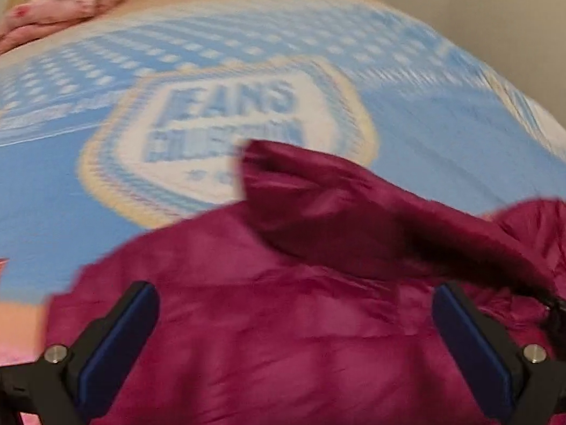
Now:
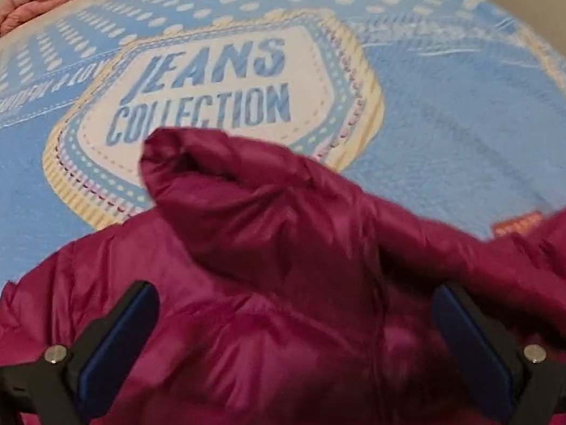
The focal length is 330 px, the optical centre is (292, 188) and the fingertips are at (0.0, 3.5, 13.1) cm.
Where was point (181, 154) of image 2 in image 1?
[265, 158]
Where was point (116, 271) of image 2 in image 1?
[197, 253]
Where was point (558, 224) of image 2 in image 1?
[512, 213]
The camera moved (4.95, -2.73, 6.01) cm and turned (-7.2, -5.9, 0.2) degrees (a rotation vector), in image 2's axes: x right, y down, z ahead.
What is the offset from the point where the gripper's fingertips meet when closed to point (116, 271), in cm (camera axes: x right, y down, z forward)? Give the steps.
Same point in image 1: (197, 253)
Lens distortion: too large to triangulate
Depth by eye ≈ 15.3 cm
Right of the camera ≈ -9.4 cm
Down from the camera ≈ 4.4 cm
From the fingertips = (right, down, depth) - fingertips = (-9.4, 4.4, 15.3) - (0.0, 3.5, 13.1) = (-9.4, 0.9, 2.2) cm
Between the fingers? no
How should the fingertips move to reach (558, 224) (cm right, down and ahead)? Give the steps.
Same point in image 1: (512, 213)
Lens distortion: large, but it mostly cancels out here
With the camera's turn undone = (512, 213) rotated by (7.2, 5.9, -0.2) degrees = (565, 171)
Parallax in y = 171 - 224 = -53 px
Pixels from centre = 171 - 188 = -17 px
Depth = (focal length · move down - pixels from centre · move ahead) / parallax = (330 · (-2.73) - (-17) · 6.01) / (-53) = (-900.9 - (-102.17)) / (-53) = -798.73 / (-53) = 15.1 cm
Right of the camera ≈ 16.2 cm
Down from the camera ≈ 2.2 cm
From the fingertips = (right, down, depth) - fingertips = (16.2, 2.2, 15.1) - (0.0, 3.5, 13.1) = (16.2, -1.3, 2.0) cm
Between the fingers? no
